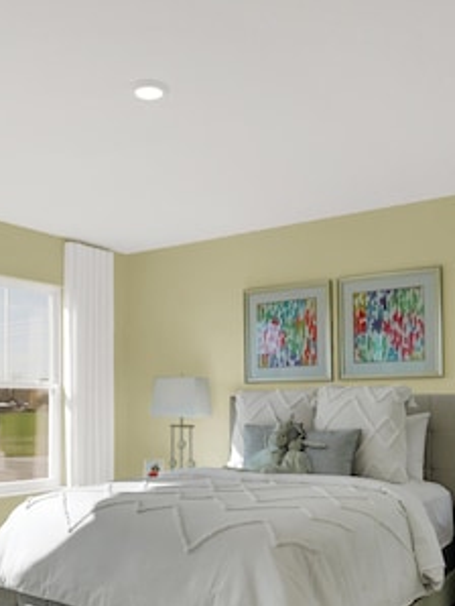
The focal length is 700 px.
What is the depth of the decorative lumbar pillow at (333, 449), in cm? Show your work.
Endpoints: (305, 447), (359, 447)
Physical span ~ 30.2 cm
Apparent span = 359 - 305 = 54 px
Depth = focal length * physical span / apparent span = 700 * 30.2 / 54 = 391.5 cm
